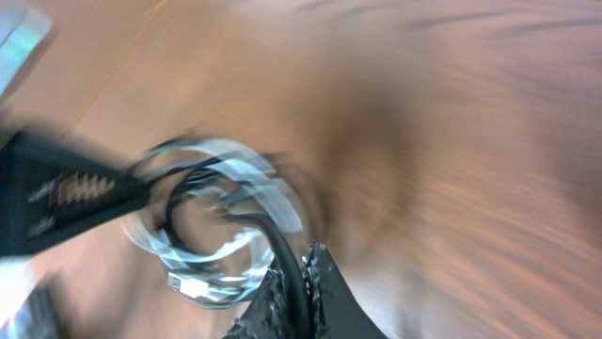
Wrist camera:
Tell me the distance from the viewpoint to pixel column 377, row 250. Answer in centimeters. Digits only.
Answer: 29.9
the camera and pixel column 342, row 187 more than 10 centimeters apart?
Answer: Yep.
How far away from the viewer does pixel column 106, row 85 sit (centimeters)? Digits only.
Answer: 77.6
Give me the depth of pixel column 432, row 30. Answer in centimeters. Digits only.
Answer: 36.0
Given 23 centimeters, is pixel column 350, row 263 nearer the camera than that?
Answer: Nope.
